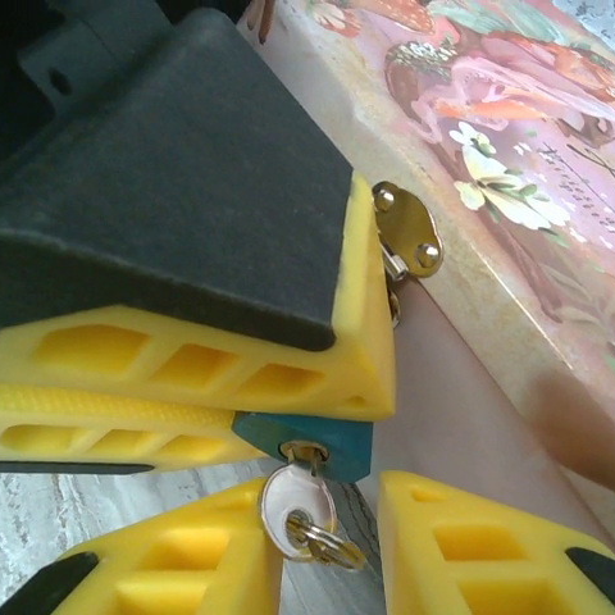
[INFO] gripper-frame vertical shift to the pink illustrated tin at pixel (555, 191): Up 4.6 centimetres
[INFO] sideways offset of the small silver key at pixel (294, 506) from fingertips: Left 0.6 centimetres
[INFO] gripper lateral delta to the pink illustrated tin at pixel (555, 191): Right 5.6 centimetres
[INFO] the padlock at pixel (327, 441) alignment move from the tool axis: Left 0.1 centimetres, up 1.9 centimetres
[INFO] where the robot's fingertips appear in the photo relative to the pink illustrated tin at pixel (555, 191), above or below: Below
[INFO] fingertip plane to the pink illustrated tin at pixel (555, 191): 5.4 centimetres
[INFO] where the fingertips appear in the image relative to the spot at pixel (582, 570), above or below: Above
